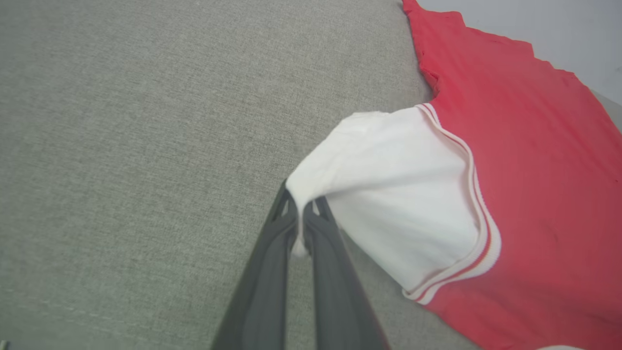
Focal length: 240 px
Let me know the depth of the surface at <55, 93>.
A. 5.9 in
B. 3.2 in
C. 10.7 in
A
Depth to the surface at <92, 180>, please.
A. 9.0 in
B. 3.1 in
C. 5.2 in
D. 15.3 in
C
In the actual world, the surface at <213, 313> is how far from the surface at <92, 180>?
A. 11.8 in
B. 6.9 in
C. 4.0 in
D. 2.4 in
C
